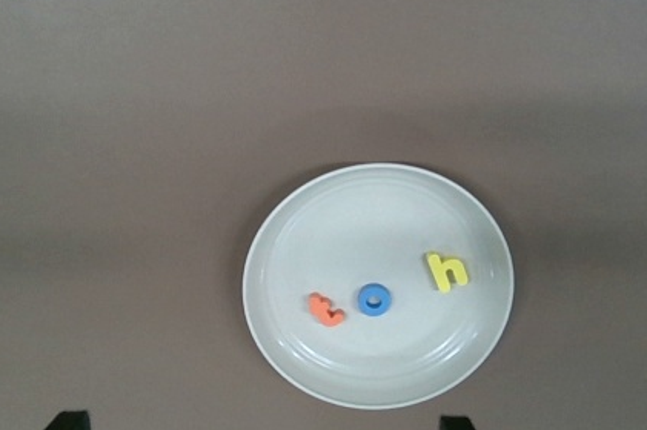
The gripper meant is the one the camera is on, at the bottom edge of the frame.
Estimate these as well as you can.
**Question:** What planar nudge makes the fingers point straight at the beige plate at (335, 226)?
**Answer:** 3.3 centimeters to the right and 1.7 centimeters up.

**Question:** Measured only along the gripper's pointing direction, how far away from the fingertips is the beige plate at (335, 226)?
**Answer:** 28.4 centimeters.

